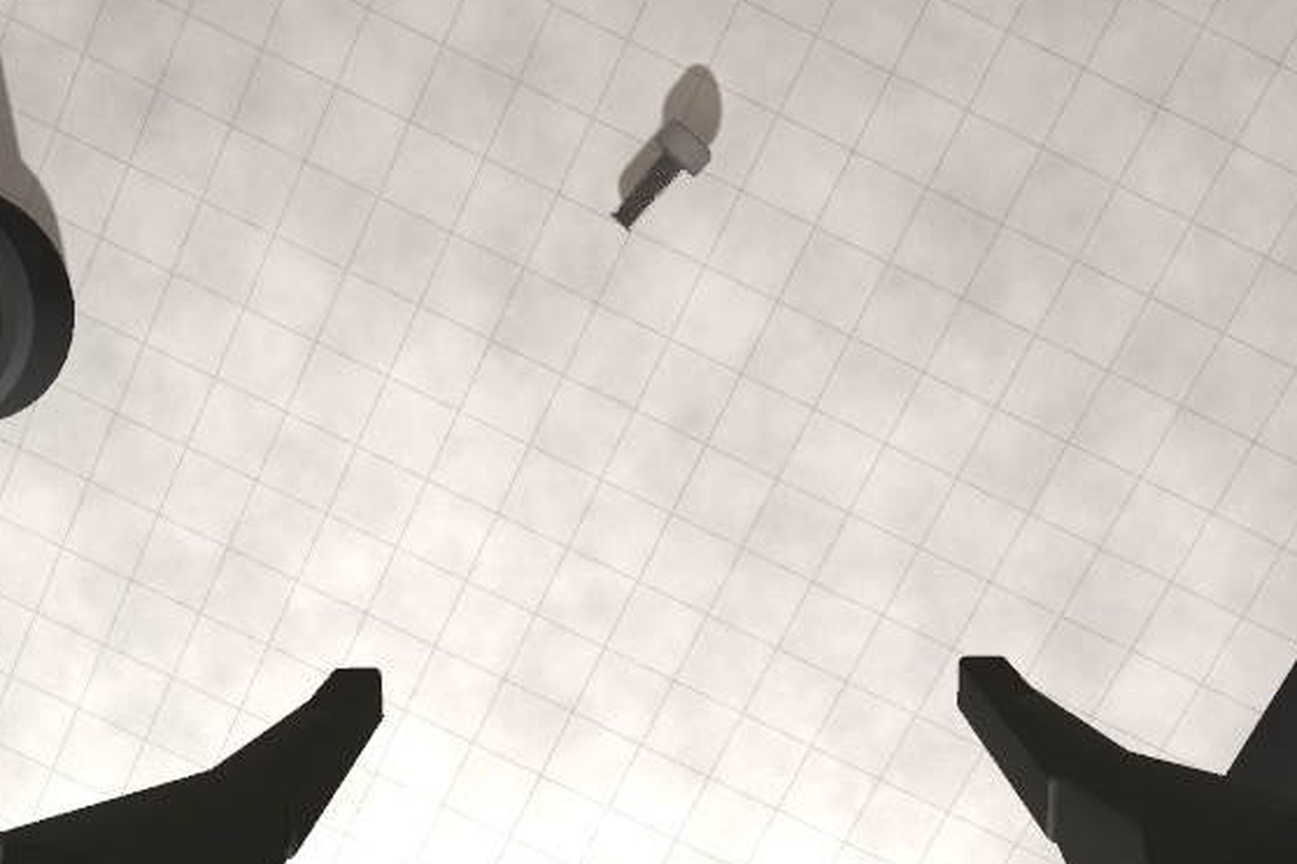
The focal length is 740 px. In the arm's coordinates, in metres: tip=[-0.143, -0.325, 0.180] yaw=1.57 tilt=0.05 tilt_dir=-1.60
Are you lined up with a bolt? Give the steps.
Bolt: at (664, 171)
Going straight down, the gripper lands at: (686, 458)
Offset right in the picture ≈ -0.005 m
Offset up in the picture ≈ 0.102 m
Picture right, in the arm's axes = (cos(yaw), sin(yaw)) = (cos(1.57), sin(1.57)) = (0.001, 1.000)
Picture up, in the arm's axes = (-sin(yaw), cos(yaw)) = (-1.000, 0.001)
Move = offset right × picture right + offset up × picture up = -0.005 × (0.001, 1.000) + 0.102 × (-1.000, 0.001) = (-0.102, -0.005) m
Goal = tip + move = (-0.143, -0.325) + (-0.102, -0.005) = (-0.245, -0.330) m
Length of the move = √((-0.102)² + (-0.005)²) = 0.102 m
Lined up (within 0.02 m)? 0.102 ≥ 0.02, so no
